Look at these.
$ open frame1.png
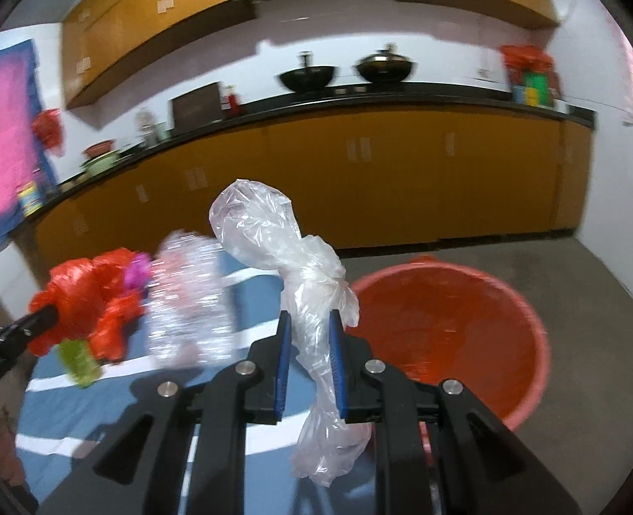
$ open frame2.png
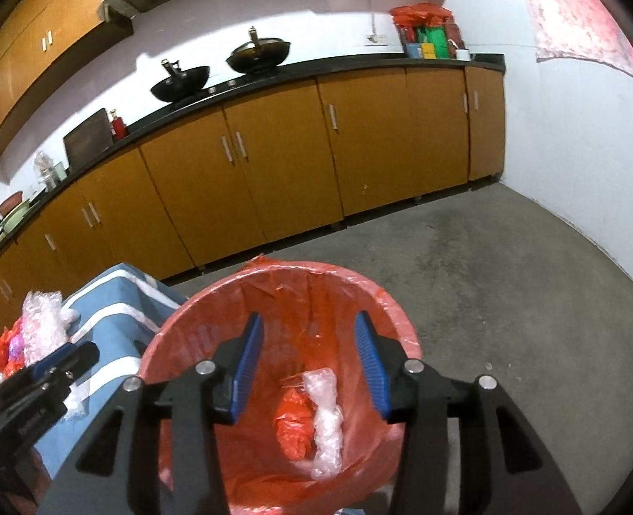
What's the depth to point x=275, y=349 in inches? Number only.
14.1

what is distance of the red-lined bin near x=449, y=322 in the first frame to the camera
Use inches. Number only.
14.8

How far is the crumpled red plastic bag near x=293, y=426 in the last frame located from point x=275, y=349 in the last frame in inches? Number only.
5.0

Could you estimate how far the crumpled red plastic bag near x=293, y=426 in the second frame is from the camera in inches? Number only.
12.9

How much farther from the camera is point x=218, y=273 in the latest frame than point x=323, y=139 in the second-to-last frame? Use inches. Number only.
7.7

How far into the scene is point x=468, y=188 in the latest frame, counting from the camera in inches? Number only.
52.8

